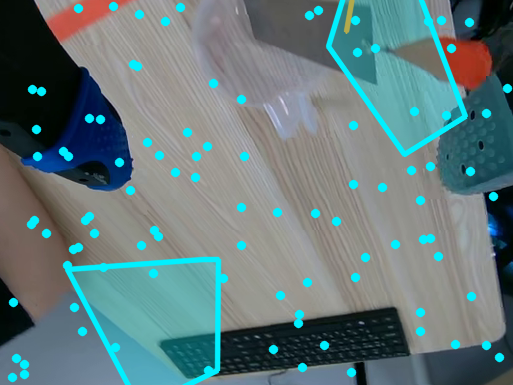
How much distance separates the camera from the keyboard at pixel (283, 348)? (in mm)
631
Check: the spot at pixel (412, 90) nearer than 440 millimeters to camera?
Yes
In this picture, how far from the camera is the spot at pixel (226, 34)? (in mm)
325
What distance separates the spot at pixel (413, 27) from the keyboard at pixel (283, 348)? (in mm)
518
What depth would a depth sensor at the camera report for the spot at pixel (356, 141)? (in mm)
385
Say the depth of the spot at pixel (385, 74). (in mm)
338
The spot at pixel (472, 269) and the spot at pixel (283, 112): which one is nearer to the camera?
spot at pixel (283, 112)
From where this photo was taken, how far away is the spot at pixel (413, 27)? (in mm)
311
